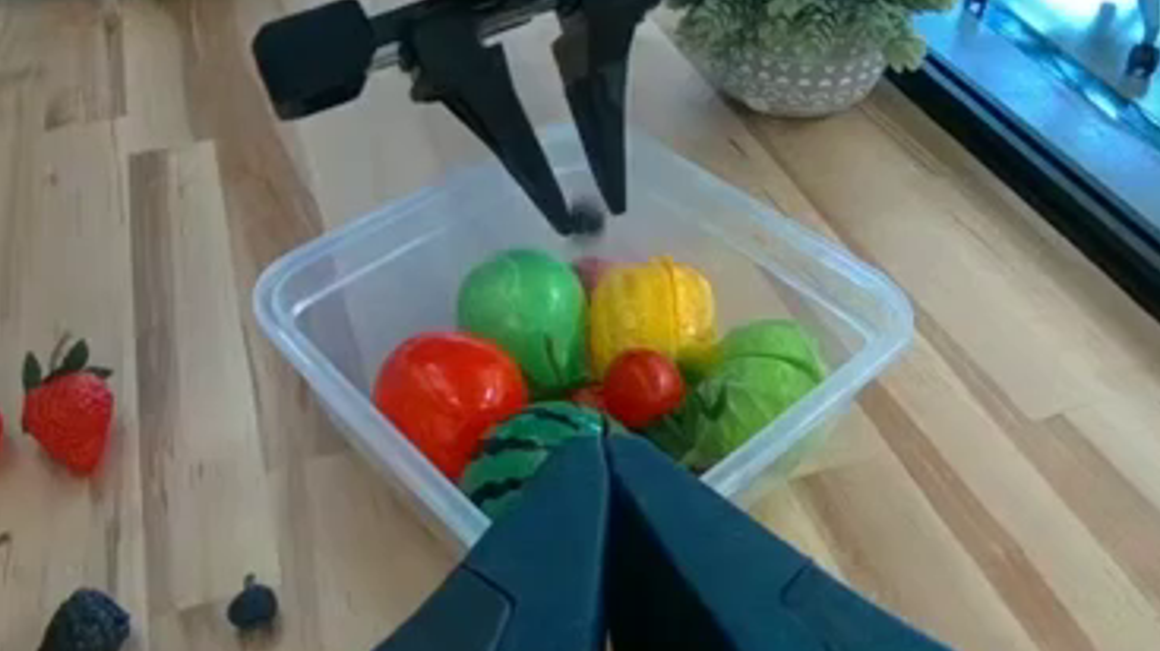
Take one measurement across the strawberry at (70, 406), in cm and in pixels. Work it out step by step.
Physical size ~ 3.0 cm
Endpoints: (26, 406), (112, 406)
Size in pixels = 112 - 26 = 86 px
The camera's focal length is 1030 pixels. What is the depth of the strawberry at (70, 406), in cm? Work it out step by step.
Depth = focal length * physical size / size in pixels = 1030 * 3.0 / 86 = 35.9 cm
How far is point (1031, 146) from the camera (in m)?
0.493
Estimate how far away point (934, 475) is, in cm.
36.9
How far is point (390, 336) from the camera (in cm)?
42.3
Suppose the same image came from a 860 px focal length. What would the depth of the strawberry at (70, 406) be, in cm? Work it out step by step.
Depth = focal length * physical size / size in pixels = 860 * 3.0 / 86 = 30.0 cm
